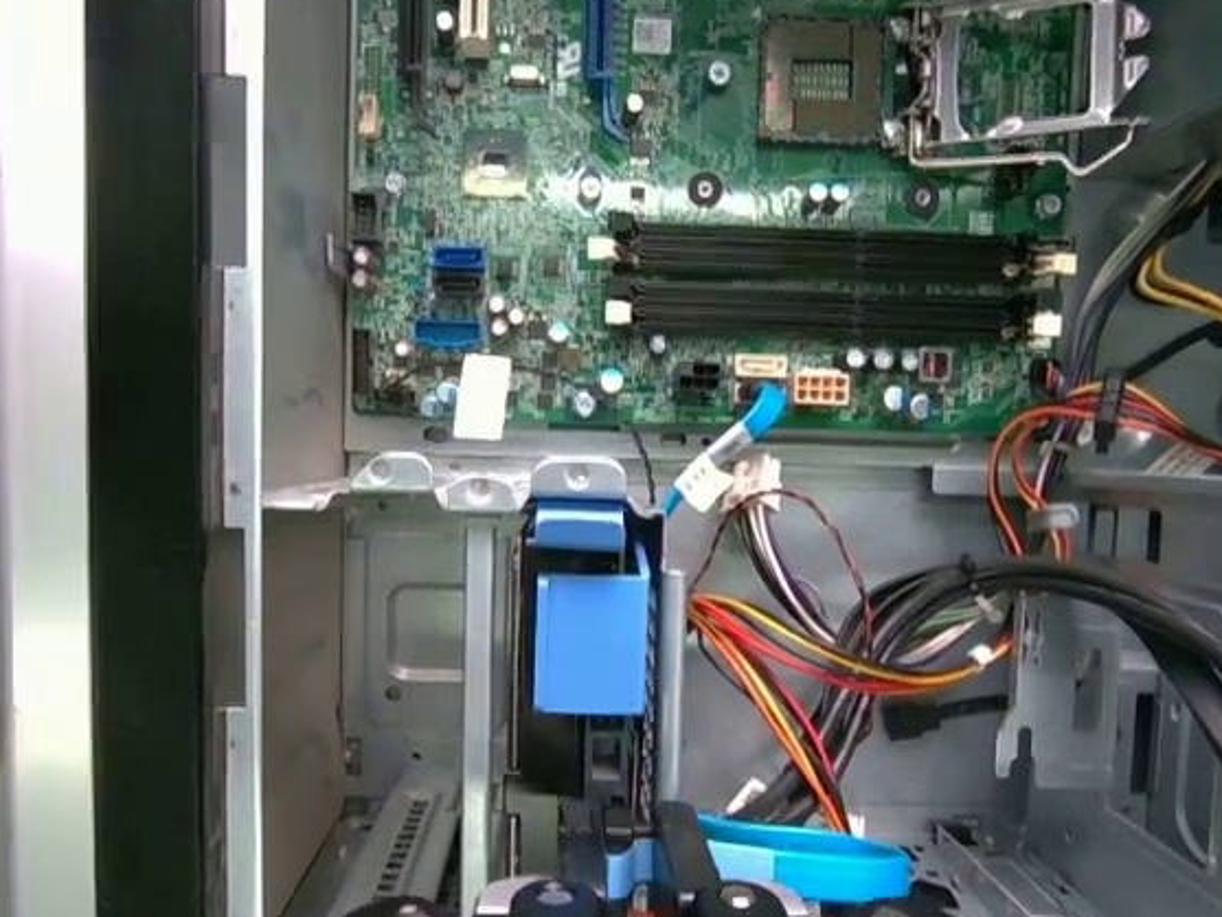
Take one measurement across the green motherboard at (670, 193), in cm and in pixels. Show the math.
Real span ≈ 24.6 cm
Edges: (352, 185), (1065, 203)
Span in pixels = √((1065 - 352)² + (203 - 185)²) = 713 px
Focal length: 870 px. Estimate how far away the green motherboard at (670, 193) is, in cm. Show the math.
Distance = focal length · real span / span in pixels = 870 · 24.6 / 713 = 30.0 cm
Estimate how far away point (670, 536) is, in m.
0.314
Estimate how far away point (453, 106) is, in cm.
29.5
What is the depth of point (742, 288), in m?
0.296
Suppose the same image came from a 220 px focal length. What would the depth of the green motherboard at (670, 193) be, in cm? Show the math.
Distance = focal length · real span / span in pixels = 220 · 24.6 / 713 = 7.6 cm
